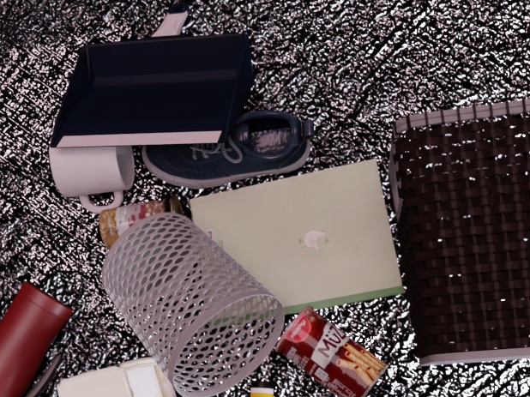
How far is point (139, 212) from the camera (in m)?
1.02
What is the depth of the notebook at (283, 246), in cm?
102.6
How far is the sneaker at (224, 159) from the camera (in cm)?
102.8
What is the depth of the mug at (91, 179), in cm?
107.0
